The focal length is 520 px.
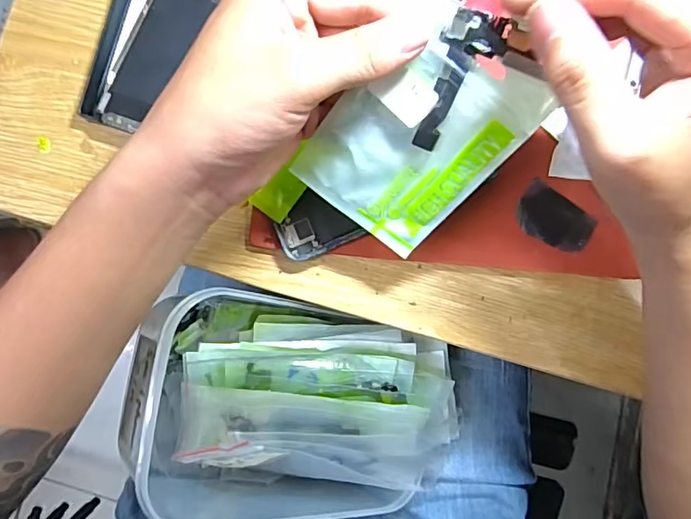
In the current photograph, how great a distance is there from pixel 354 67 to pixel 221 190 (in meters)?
0.080

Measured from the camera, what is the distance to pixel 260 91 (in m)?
0.207

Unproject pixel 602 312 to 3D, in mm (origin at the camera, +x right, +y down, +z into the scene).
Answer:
(164, 34, 334)

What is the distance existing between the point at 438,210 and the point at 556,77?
0.098m

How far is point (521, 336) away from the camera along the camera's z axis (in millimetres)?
334

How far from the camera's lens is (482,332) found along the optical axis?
13.22 inches

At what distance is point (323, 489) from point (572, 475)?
2.796 ft

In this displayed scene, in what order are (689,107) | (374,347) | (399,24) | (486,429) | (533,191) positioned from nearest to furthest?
(689,107), (399,24), (533,191), (374,347), (486,429)

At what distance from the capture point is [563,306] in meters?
0.334

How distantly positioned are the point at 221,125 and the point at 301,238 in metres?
0.132

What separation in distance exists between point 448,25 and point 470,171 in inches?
2.80

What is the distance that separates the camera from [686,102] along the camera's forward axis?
19.4 cm

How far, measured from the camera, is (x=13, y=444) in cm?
25.9

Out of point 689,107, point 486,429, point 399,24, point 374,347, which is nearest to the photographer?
point 689,107

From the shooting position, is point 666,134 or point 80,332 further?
point 80,332

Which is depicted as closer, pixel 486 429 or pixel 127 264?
pixel 127 264

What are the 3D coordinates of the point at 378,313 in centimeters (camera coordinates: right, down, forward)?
(2.1, 3.5, 33.8)

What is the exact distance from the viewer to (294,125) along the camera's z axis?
22.0 cm

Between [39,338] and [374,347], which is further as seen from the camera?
[374,347]

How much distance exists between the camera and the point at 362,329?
15.52 inches

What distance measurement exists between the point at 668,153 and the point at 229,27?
0.178 m

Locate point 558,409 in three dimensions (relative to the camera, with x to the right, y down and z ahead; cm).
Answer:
(44.6, 31.4, 109.6)

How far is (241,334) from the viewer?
385mm
